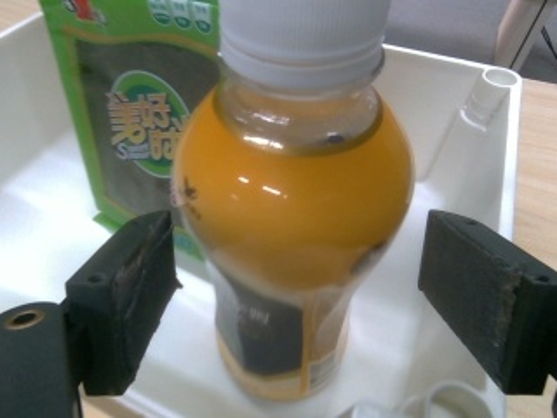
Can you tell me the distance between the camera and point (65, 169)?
0.859 feet

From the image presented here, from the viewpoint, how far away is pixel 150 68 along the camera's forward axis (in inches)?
6.03

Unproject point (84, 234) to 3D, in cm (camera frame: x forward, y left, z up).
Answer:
(22.8, 12.0, -1.6)

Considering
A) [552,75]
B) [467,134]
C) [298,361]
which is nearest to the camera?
[298,361]

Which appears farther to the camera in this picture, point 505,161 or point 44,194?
point 44,194

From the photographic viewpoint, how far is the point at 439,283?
94 millimetres

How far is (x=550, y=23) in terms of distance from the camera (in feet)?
5.41

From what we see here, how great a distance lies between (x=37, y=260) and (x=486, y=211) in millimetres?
237

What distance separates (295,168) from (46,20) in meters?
0.16

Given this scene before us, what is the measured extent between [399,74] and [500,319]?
0.18 m

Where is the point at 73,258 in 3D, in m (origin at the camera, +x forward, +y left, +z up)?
(0.217, 0.120, -0.029)

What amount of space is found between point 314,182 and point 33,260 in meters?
0.20

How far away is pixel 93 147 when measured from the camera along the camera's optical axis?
19.8 centimetres

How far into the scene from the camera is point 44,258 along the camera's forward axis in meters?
0.22

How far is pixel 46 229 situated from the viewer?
230 mm

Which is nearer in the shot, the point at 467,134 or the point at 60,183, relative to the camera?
the point at 467,134

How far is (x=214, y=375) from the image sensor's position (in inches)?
7.04

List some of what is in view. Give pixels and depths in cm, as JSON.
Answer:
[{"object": "tray floor", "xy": [0, 235], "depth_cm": 22.5}]
